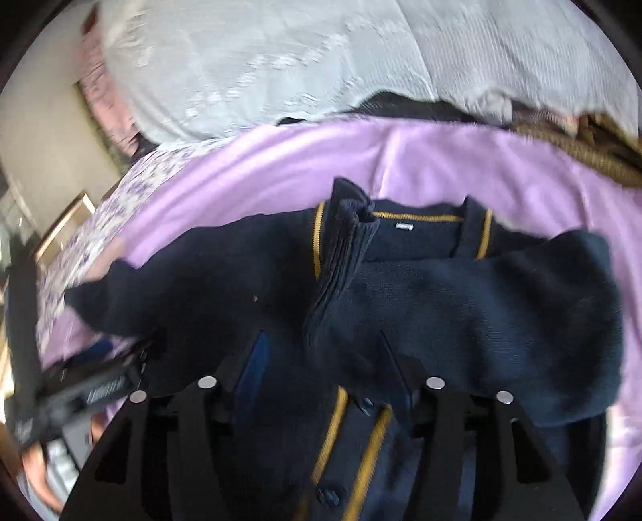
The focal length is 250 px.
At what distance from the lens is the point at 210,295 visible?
0.188m

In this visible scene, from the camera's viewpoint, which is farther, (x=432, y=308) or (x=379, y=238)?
(x=379, y=238)

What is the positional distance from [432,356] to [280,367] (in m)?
0.094

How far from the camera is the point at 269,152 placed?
0.317m

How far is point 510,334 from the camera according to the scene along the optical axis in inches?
4.57

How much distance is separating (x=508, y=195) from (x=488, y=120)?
271 millimetres

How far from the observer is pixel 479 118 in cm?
32.1

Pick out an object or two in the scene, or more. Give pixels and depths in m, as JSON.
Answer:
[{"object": "lilac blanket", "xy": [441, 160], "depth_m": 0.234}, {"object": "navy knitted cardigan", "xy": [401, 304], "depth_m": 0.156}]

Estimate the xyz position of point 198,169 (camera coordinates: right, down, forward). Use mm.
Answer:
(-214, -179, 360)

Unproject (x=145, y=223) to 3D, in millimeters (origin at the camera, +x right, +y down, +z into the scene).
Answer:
(-294, -84, 327)

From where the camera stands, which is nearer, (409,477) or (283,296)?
(409,477)

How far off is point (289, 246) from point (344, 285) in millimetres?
99

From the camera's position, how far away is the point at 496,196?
18.7cm

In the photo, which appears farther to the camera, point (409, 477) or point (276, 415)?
point (276, 415)

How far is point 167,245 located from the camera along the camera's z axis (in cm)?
24.9

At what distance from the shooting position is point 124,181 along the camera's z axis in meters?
0.628

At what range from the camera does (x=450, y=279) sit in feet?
0.518

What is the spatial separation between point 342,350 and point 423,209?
0.150m
